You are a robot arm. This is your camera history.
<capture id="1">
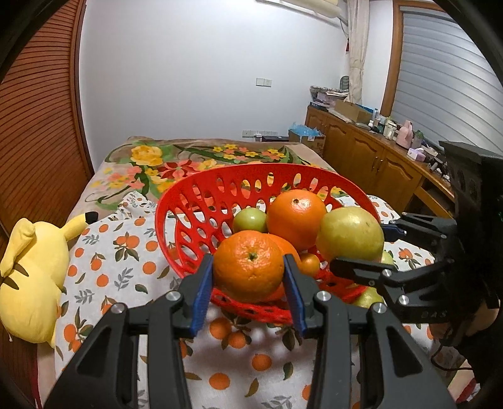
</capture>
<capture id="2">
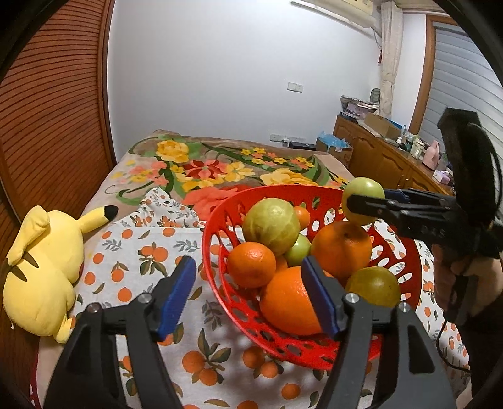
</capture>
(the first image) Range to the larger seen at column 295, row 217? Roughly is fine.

About 210 millimetres.

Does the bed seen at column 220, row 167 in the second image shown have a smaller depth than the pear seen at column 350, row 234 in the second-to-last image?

No.

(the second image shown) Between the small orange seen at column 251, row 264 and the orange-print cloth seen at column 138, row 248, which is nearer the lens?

The small orange.

